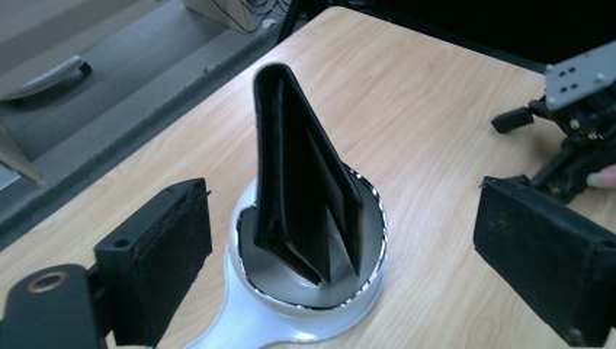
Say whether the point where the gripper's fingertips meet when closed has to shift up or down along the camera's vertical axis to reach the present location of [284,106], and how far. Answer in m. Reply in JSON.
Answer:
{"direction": "up", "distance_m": 0.042}

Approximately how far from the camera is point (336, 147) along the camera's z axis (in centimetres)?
41.5

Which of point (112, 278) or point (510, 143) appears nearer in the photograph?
point (112, 278)

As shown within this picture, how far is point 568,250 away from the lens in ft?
0.211

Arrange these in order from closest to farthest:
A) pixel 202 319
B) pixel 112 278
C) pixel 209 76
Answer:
pixel 112 278 → pixel 202 319 → pixel 209 76

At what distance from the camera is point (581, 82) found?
0.268 meters

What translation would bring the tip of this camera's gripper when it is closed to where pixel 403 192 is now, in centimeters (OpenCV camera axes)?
(10.0, 1.3, 25.2)

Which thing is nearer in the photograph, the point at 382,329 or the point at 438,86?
the point at 382,329

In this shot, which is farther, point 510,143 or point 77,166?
point 77,166

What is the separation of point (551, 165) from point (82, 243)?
522 mm

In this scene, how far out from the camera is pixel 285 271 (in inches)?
12.15

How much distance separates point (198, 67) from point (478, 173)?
4.489 ft

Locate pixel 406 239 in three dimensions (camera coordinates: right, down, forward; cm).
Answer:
(10.4, 6.9, 33.5)

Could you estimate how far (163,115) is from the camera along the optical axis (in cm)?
129.5

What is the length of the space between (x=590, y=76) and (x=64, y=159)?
153.3 centimetres

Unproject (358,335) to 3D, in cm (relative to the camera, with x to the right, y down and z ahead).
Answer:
(4.6, 14.8, 29.0)

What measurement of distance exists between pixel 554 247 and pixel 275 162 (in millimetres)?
112

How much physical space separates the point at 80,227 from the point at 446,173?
452 millimetres

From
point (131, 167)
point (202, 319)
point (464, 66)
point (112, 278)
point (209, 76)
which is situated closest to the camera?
point (112, 278)

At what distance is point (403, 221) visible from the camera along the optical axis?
347 mm

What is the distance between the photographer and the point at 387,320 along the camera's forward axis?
294 mm

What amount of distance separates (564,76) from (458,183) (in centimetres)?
14.1

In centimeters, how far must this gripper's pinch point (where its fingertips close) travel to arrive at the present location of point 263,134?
5.8

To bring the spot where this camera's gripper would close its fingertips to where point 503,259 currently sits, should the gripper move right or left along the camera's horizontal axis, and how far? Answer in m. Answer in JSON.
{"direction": "right", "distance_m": 0.042}

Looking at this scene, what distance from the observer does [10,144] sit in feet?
3.974

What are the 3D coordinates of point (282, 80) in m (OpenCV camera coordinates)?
(-0.013, -0.048, 0.161)

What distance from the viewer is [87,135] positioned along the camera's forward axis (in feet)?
4.196
